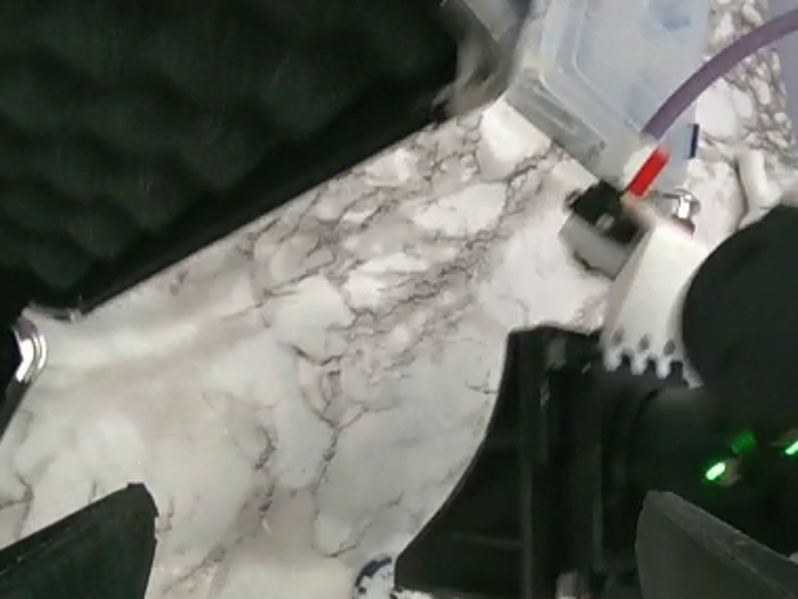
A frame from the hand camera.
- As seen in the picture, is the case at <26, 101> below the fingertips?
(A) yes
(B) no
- B
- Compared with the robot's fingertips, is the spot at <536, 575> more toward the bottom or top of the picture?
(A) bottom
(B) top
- A
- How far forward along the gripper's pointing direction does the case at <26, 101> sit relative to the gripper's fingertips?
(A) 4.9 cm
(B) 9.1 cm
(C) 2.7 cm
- B
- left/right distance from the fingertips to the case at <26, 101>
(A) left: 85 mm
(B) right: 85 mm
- A
